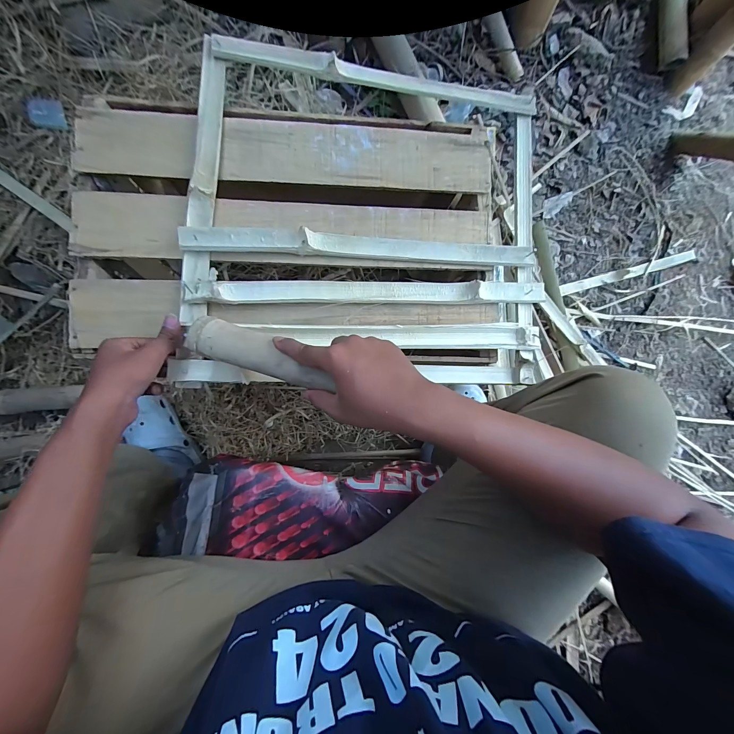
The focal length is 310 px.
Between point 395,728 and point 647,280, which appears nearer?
point 395,728

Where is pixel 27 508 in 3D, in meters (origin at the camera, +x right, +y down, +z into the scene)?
(-0.282, 0.118, 0.258)

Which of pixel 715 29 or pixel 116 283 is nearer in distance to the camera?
pixel 116 283

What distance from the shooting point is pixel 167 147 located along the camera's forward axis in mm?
427

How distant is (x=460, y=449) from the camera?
26.3 cm

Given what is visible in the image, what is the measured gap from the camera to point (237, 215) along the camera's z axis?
1.444ft

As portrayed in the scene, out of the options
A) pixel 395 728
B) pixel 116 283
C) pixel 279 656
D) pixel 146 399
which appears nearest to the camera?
pixel 395 728

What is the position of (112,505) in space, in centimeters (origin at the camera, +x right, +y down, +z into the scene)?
(-37.8, 20.7, 46.2)

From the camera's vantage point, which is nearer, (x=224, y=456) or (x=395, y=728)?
(x=395, y=728)

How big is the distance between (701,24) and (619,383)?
115.3cm

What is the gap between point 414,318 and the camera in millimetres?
454

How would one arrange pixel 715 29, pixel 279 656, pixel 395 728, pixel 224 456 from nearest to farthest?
pixel 395 728 < pixel 279 656 < pixel 224 456 < pixel 715 29

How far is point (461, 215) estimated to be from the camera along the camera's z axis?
466mm

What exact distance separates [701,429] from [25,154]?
5.945 ft

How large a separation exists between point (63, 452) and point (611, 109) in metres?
1.393

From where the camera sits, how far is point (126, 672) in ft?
0.928

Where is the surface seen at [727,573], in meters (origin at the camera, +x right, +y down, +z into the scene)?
(0.213, 0.122, 0.183)

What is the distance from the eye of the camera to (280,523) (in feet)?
1.578

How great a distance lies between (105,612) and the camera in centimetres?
28.7

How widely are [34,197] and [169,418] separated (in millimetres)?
602

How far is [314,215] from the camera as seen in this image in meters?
0.446

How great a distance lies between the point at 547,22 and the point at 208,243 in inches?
44.21

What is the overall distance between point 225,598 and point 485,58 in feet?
4.333
